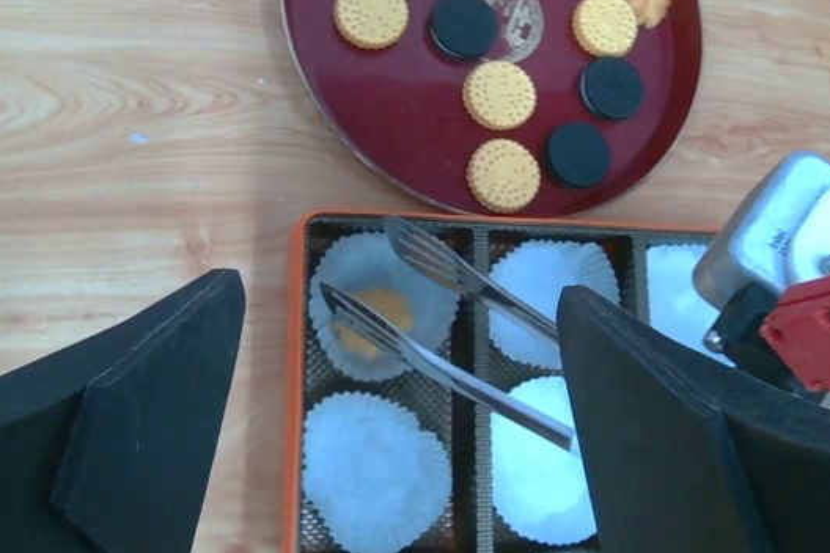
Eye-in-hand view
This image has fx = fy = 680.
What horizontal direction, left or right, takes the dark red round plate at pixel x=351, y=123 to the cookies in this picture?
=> right
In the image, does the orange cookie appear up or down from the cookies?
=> down
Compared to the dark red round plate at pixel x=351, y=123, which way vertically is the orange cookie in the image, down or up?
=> down
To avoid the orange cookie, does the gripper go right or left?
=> right
